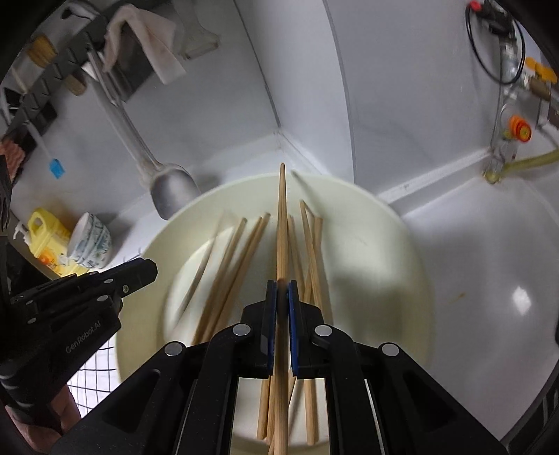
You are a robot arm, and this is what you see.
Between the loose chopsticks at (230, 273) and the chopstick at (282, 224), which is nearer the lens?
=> The chopstick.
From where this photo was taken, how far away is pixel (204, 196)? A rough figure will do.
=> 9 in.
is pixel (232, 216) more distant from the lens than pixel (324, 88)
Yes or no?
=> Yes.
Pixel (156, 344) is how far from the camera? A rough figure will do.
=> 8 in.
